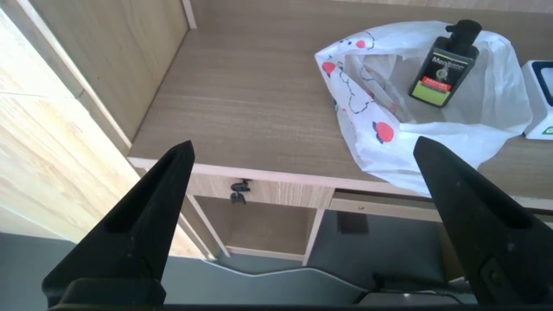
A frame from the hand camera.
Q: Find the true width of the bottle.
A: 63 millimeters
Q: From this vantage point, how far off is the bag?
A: 529 millimeters
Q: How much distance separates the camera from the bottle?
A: 409 millimeters
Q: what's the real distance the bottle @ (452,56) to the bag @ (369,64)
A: 148 millimeters
